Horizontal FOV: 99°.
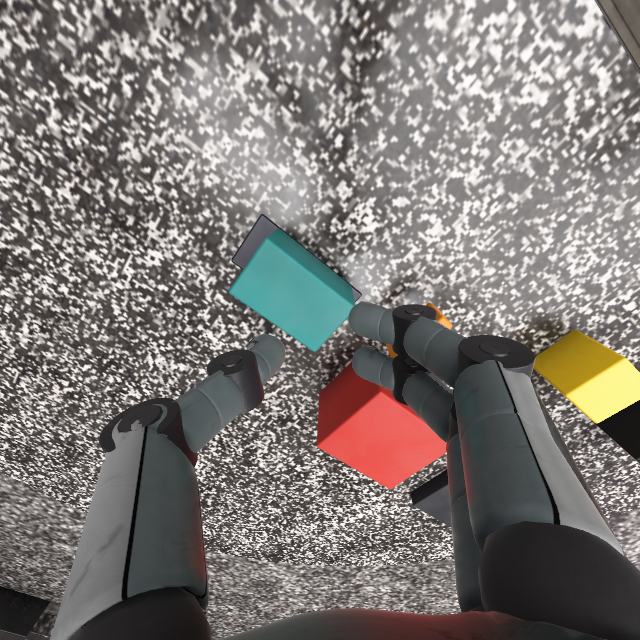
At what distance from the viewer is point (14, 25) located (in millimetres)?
175

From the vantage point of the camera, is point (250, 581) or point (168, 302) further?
point (250, 581)

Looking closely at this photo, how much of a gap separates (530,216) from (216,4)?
0.854ft

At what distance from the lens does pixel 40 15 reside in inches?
6.79

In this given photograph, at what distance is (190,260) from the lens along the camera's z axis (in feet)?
0.78

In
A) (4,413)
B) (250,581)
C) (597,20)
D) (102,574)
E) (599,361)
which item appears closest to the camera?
(102,574)

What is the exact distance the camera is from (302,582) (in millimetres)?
486

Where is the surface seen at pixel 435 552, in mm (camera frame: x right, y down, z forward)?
(183, 367, 429)

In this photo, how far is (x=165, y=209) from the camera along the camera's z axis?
220mm

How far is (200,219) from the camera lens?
22.3cm

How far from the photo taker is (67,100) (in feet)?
0.63

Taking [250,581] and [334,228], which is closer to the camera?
[334,228]

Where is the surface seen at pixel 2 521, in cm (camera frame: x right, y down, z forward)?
(-50.3, 31.9, 43.1)

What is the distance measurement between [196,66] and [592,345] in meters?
0.37

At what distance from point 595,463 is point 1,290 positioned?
2.206 feet

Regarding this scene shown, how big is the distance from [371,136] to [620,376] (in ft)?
0.89

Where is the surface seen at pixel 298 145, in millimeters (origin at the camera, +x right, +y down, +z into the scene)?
(-16, -127, 198)

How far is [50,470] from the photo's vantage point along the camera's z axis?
37.1 cm

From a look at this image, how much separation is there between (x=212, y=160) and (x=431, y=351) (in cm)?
21.1

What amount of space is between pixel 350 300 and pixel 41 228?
26.8cm

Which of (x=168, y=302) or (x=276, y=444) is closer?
(x=168, y=302)

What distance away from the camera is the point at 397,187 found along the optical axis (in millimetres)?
208

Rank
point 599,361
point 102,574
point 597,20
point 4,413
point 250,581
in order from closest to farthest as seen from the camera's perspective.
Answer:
1. point 102,574
2. point 597,20
3. point 599,361
4. point 4,413
5. point 250,581
